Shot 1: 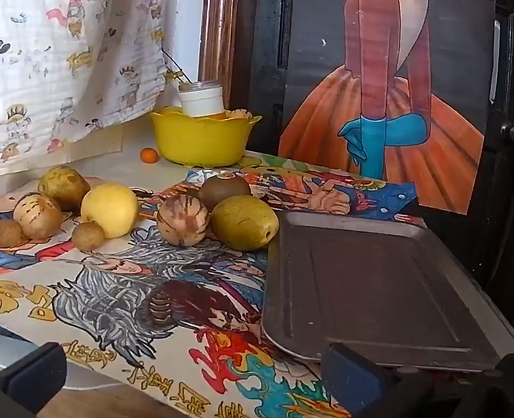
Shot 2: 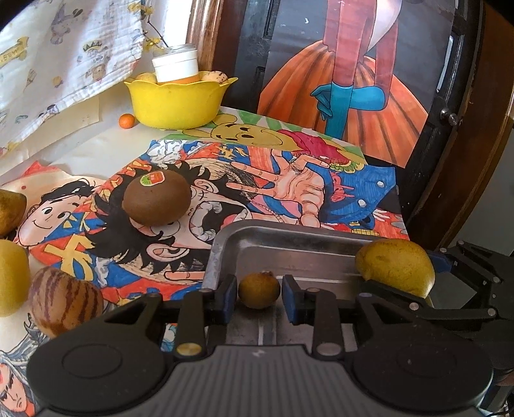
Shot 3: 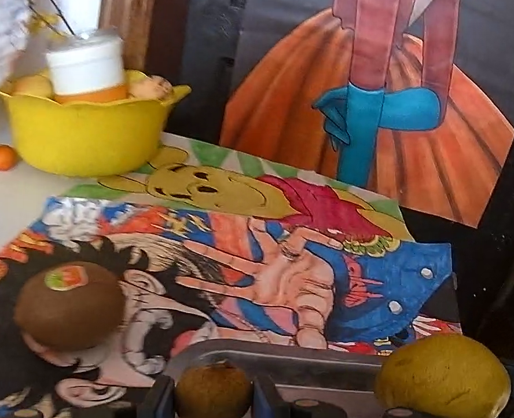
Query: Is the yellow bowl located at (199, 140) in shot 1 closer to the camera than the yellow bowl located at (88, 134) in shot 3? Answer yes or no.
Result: no
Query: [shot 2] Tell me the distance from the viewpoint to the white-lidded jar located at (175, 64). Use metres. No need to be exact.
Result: 0.32 meters
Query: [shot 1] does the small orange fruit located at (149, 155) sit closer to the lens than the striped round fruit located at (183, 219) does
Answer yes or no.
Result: no
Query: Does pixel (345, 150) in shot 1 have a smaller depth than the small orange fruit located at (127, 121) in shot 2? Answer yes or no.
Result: no
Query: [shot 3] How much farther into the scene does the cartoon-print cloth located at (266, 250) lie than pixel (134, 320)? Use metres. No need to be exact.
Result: 0.09 meters
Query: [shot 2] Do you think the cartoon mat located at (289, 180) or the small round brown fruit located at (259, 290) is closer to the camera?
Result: the small round brown fruit
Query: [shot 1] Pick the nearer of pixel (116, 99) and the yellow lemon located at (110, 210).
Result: the yellow lemon located at (110, 210)
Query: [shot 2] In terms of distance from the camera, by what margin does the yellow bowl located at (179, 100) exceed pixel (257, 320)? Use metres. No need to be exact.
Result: 0.18 meters
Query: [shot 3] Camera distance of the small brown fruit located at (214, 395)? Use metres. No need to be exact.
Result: 0.13 meters
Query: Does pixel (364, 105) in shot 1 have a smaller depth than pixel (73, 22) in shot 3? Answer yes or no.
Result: no
